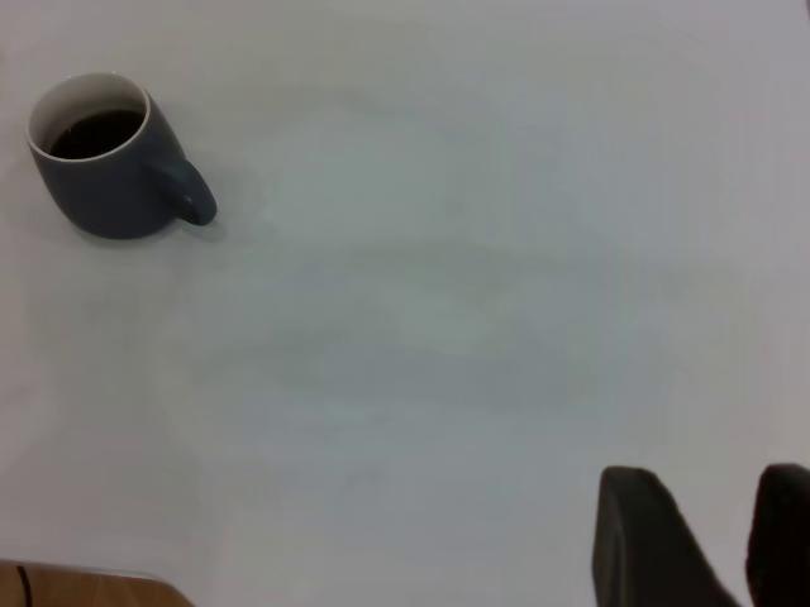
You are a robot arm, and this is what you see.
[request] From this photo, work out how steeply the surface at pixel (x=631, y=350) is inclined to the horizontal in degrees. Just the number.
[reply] 0
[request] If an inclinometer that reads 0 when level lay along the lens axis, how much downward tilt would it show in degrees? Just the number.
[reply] 61
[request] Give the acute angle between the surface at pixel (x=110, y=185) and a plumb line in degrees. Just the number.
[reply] 3
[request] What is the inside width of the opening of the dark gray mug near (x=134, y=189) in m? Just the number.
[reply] 0.072
